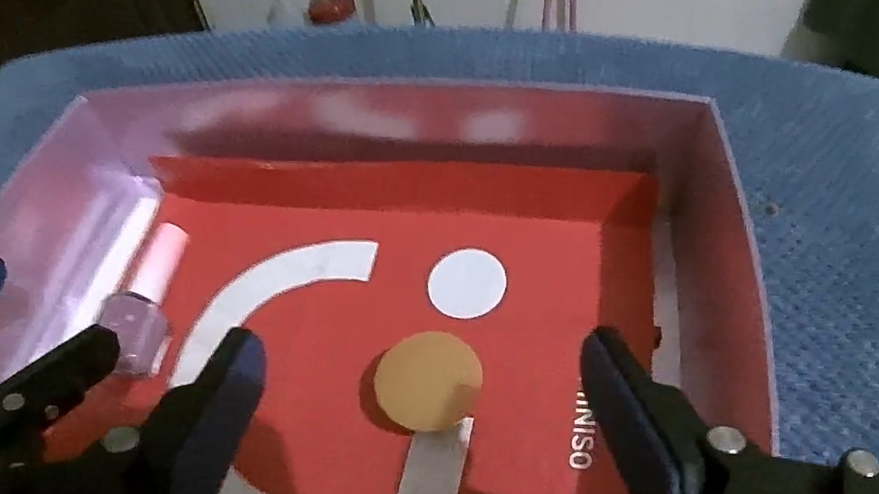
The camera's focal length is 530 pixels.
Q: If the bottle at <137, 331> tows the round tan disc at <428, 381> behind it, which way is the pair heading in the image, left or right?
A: left
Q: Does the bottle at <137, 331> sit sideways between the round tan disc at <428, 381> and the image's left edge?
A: yes
